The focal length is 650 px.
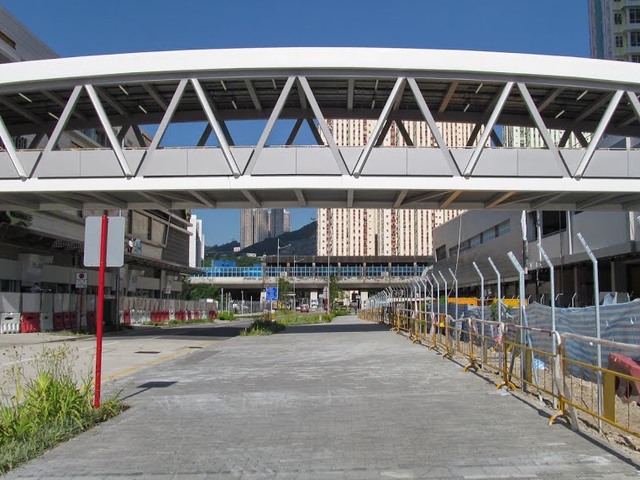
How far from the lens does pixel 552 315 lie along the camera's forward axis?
387 inches

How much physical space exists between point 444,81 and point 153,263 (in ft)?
151

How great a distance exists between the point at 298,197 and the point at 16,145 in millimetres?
21594

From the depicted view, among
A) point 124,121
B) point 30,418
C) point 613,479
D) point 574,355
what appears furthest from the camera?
point 124,121

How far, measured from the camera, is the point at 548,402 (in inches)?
398

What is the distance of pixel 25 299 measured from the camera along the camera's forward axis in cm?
3316

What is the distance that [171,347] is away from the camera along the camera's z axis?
77.1ft

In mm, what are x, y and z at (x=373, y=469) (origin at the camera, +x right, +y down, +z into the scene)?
(525, 2258, 6465)

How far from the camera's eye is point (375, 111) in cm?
3144

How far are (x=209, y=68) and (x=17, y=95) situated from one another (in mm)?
9924

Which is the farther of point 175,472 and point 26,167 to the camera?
point 26,167

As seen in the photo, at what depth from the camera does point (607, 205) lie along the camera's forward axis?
3000 cm

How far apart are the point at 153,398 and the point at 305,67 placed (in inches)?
687

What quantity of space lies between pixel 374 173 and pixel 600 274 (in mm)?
30437

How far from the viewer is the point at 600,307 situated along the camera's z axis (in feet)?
36.9

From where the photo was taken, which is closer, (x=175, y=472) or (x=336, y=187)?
(x=175, y=472)

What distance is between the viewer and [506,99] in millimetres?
27957

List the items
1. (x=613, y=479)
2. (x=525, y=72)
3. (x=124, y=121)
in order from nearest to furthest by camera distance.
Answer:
(x=613, y=479) < (x=525, y=72) < (x=124, y=121)

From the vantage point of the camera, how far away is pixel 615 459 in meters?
6.76

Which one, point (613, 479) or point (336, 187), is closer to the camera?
point (613, 479)

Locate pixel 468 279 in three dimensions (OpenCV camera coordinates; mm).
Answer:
(17825, 4718, 78168)

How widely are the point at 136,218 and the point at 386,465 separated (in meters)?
56.2

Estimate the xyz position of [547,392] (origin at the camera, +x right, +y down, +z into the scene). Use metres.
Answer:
(3.21, 2.14, 9.24)
